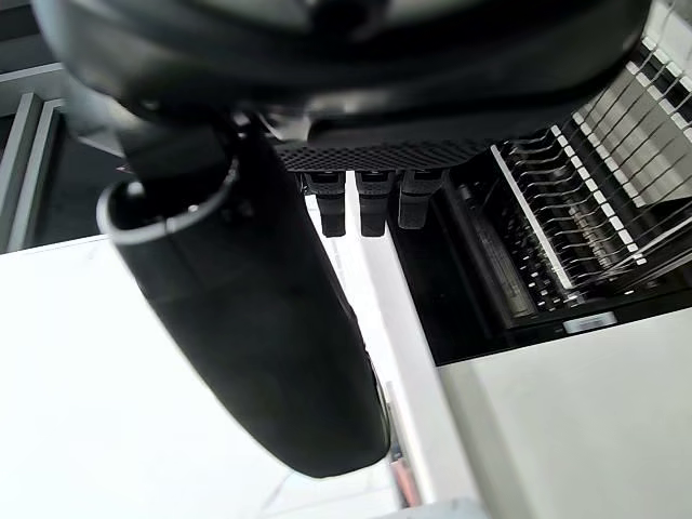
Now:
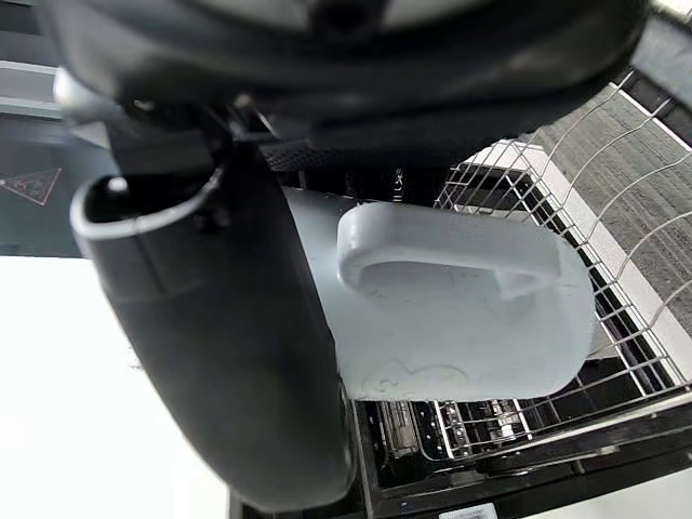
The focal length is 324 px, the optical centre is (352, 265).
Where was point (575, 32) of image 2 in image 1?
on the gripper
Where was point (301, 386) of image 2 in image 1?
on the gripper
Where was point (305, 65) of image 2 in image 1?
on the gripper
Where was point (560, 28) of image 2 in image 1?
on the gripper
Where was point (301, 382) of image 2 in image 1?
on the gripper
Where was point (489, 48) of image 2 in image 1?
on the gripper
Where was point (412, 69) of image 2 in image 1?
on the gripper
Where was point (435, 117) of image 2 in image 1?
on the gripper
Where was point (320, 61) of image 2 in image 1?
on the gripper
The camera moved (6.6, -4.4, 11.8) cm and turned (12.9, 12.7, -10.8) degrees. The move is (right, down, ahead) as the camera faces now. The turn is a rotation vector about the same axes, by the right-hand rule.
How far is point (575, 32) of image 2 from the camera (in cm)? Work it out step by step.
In image 1: it moves with the camera, so can't triangulate
Depth ≈ 4.2 cm
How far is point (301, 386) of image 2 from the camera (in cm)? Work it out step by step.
In image 1: it moves with the camera, so can't triangulate
Depth ≈ 6.4 cm
